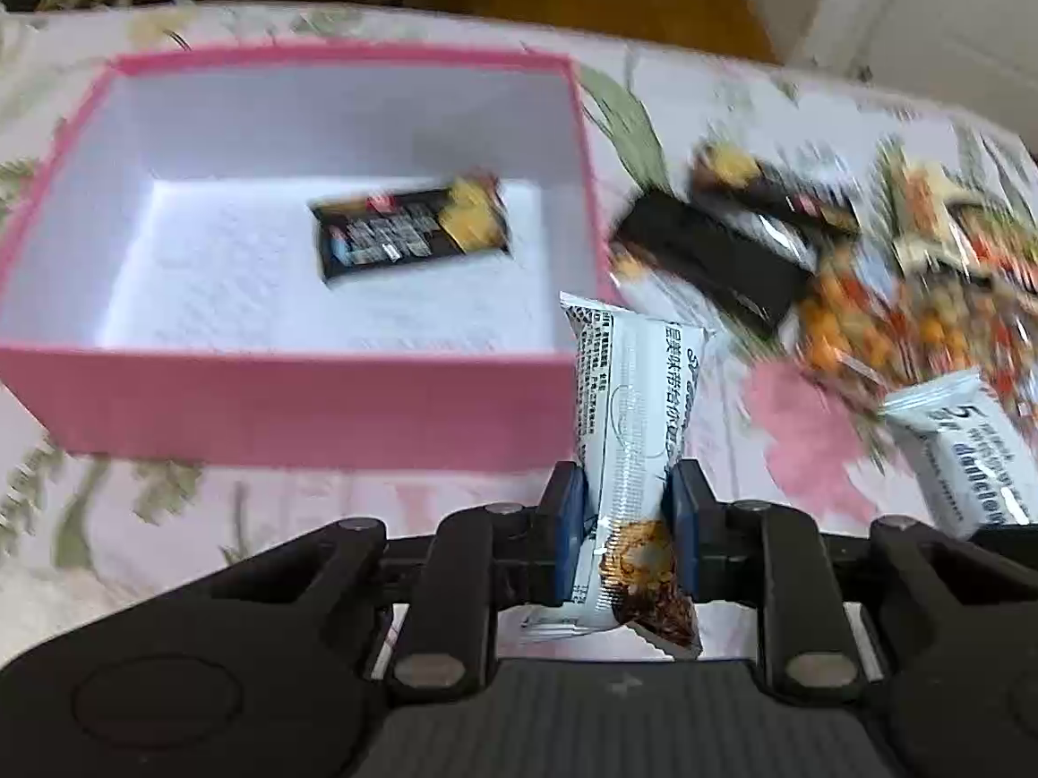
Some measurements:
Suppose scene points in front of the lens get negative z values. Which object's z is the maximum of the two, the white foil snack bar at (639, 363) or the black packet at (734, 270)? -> The white foil snack bar
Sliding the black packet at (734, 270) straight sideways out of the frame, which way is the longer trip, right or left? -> Left
